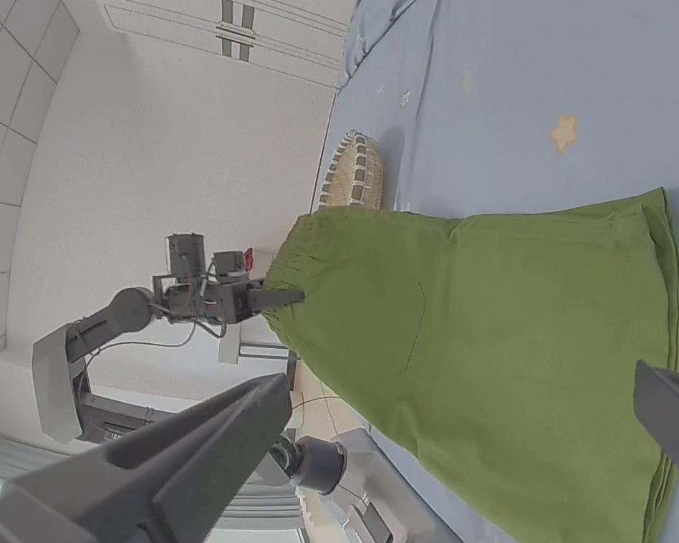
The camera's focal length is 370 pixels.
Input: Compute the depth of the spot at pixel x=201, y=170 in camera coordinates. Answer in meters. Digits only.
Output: 3.26
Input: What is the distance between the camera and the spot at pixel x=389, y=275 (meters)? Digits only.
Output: 0.47
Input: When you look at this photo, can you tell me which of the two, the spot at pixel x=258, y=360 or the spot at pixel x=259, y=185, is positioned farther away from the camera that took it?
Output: spot at pixel x=258, y=360
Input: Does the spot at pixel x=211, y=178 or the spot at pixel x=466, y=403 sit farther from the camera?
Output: spot at pixel x=211, y=178
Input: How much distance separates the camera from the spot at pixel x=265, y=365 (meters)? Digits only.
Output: 3.98
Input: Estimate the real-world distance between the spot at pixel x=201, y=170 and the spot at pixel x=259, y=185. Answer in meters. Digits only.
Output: 0.55
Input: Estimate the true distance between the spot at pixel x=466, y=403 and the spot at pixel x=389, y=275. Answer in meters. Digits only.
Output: 0.19
